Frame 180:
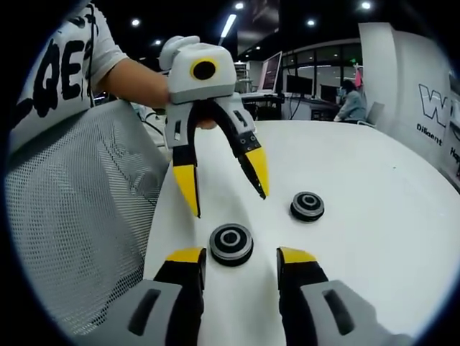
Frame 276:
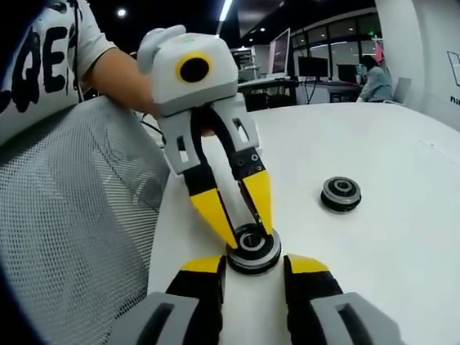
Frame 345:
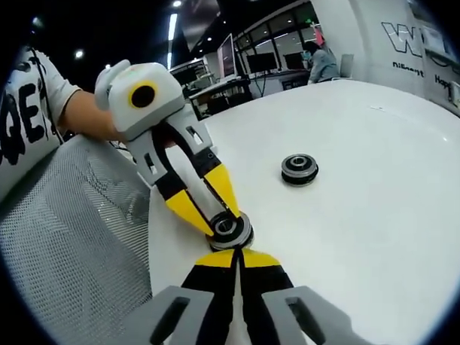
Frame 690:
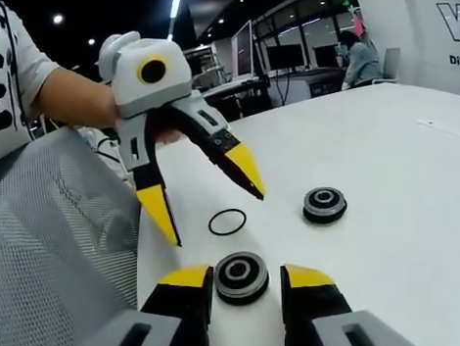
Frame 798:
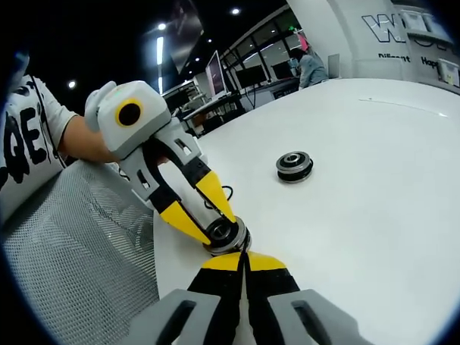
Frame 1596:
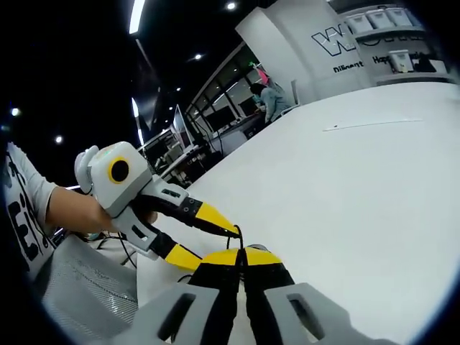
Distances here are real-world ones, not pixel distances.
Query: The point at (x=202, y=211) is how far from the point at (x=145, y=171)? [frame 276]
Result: 6.9 inches.
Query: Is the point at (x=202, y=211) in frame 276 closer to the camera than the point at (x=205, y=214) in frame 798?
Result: Yep.
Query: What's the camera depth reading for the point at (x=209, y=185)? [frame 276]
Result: 5.0 inches.
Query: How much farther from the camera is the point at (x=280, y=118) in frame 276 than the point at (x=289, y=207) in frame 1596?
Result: 10.6 inches.
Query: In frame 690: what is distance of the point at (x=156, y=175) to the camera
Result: 6.1 inches.
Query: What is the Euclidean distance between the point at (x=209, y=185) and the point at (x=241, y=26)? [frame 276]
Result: 44.0 inches.
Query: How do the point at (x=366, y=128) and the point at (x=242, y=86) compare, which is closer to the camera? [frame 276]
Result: The point at (x=366, y=128).
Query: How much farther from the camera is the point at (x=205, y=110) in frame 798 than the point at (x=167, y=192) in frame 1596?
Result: 24.1 inches.
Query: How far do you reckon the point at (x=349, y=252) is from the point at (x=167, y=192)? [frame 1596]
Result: 7.9 inches.
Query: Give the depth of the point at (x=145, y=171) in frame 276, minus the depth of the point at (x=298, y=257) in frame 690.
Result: 3.6 inches.
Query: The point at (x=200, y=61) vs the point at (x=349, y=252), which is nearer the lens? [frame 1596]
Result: The point at (x=349, y=252).
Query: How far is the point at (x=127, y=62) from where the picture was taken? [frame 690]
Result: 5.4 inches.
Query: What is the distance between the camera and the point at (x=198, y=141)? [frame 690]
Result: 7.6 inches.
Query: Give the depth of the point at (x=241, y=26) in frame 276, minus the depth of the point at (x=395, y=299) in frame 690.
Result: 27.0 inches.
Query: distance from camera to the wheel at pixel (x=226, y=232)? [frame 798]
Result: 5.0 inches.
